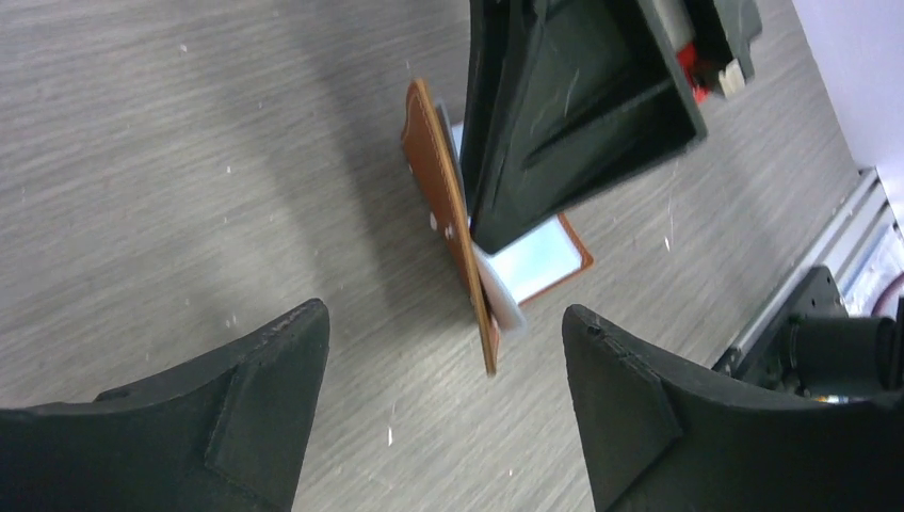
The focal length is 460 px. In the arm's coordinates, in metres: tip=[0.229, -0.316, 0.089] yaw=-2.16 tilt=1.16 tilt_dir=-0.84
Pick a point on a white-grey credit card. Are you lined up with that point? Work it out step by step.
White-grey credit card: pixel (501, 299)
Spot straight below the gripper: (367, 328)
Gap right in the picture ≈ 0.027 m
Gap up in the picture ≈ 0.007 m
Picture right, in the arm's axes = (cos(yaw), sin(yaw)) = (cos(-2.16), sin(-2.16)) = (-0.556, -0.831)
Picture up, in the arm's axes = (-sin(yaw), cos(yaw)) = (0.831, -0.556)
Move = gap right · picture right + gap up · picture up = 0.027 · (-0.556, -0.831) + 0.007 · (0.831, -0.556) = (-0.009, -0.026) m
New position = tip + move = (0.229, -0.316) + (-0.009, -0.026) = (0.220, -0.342) m
Length of the move = √((-0.009)² + (-0.026)²) = 0.028 m
Lined up (within 0.02 m)? 0.028 ≥ 0.02, so no
